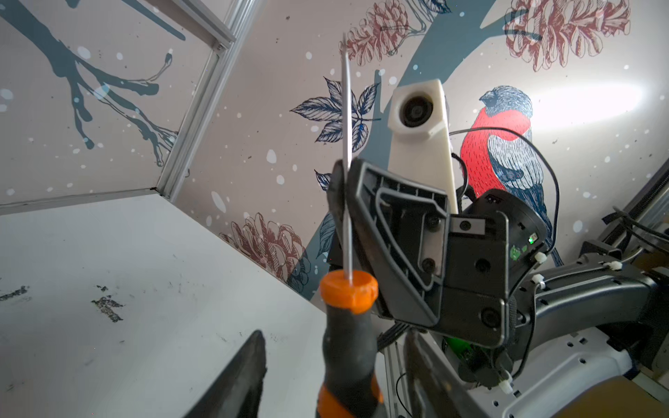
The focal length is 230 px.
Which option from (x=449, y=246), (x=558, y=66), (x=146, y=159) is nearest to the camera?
(x=449, y=246)

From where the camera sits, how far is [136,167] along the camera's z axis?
0.57 metres

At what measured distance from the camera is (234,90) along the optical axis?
615mm

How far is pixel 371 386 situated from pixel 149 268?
48.3cm

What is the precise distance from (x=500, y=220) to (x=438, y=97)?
0.255 feet

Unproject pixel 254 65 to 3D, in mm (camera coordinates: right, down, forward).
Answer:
(-198, -327, 596)

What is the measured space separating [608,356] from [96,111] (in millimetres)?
851

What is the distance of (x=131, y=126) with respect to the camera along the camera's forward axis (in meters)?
0.51

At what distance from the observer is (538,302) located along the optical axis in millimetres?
234

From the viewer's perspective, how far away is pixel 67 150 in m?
0.43

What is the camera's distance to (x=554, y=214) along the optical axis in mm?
539

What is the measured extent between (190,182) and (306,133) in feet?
1.21

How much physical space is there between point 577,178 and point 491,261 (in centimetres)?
62.3

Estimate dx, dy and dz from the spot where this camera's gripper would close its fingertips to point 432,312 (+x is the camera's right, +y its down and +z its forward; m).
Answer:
(0.048, -0.003, 0.016)

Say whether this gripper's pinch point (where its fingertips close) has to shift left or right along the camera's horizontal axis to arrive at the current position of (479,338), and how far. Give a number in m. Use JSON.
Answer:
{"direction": "right", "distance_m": 0.065}

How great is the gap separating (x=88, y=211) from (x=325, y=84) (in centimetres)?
54.6

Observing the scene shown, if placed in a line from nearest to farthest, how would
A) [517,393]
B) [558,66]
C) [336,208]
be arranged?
1. [336,208]
2. [517,393]
3. [558,66]

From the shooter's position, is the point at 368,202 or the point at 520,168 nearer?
the point at 368,202

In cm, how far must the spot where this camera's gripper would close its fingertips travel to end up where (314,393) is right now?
39.4

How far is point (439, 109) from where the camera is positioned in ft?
0.48

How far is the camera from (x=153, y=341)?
1.068ft

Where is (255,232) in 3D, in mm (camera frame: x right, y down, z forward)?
(-222, 77, 672)

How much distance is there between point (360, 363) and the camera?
7.3cm

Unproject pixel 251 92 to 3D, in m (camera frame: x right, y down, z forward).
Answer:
(-0.210, -0.269, 0.609)

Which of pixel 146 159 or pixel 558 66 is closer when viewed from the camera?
pixel 558 66

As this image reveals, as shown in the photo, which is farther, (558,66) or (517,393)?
(558,66)

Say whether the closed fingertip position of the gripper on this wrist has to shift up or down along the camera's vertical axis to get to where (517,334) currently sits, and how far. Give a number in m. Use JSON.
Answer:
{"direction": "down", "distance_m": 0.060}
